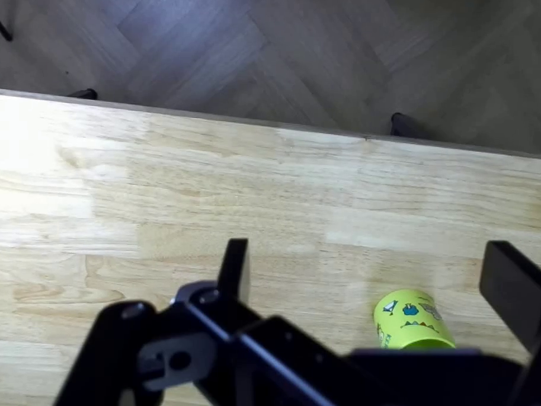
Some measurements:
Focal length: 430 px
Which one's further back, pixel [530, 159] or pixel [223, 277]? pixel [530, 159]
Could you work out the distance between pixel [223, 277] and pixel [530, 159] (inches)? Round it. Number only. 19
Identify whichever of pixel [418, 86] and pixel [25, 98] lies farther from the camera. pixel [418, 86]
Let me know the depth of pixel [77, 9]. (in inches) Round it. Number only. 52
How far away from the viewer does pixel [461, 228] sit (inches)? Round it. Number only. 21
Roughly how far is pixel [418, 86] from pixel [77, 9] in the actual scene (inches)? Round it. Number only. 42
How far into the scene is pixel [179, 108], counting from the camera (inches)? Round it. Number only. 56
